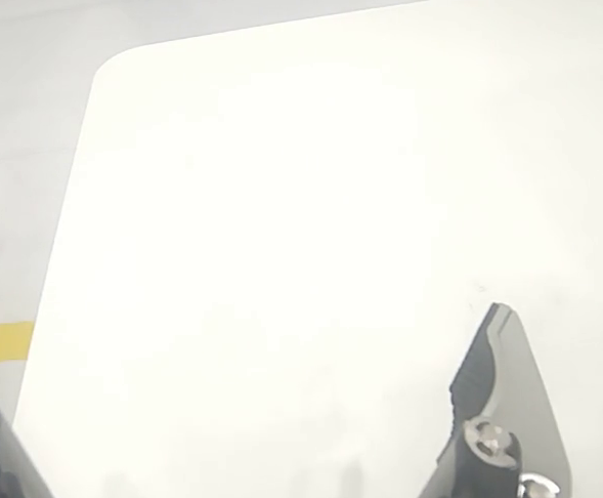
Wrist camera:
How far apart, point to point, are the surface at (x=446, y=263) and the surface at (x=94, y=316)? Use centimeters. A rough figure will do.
24 cm
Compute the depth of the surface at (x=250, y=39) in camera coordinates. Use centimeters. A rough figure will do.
52 cm
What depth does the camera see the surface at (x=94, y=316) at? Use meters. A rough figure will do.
0.32 m
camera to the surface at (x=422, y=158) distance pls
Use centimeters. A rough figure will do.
40 cm
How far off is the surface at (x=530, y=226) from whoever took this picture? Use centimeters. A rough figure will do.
35 cm
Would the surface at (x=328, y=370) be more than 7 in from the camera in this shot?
yes
